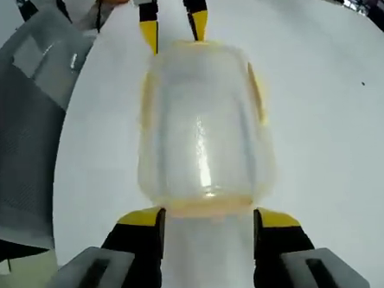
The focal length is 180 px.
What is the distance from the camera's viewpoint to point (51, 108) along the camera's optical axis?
27.5 centimetres

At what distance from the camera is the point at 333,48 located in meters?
0.288

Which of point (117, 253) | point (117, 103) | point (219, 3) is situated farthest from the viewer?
point (219, 3)

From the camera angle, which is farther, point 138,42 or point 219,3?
point 219,3

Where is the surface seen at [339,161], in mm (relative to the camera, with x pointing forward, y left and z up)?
(190, -199, -28)

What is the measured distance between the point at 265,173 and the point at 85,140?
0.248m

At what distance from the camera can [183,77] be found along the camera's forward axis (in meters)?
0.219

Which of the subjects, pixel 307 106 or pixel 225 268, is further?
pixel 307 106

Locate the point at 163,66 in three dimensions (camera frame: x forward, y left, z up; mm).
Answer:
(223, 38, 101)

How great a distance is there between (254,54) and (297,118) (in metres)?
0.140

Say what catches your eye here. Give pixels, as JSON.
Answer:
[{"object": "grey chair", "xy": [11, 136]}]

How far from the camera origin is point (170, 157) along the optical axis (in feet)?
0.602

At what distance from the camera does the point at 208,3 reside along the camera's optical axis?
0.383 m

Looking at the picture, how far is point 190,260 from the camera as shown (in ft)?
0.550

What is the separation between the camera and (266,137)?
0.212 metres

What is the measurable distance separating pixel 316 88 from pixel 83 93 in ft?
1.322

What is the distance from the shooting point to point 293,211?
0.578 ft

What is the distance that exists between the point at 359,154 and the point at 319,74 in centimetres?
15.9
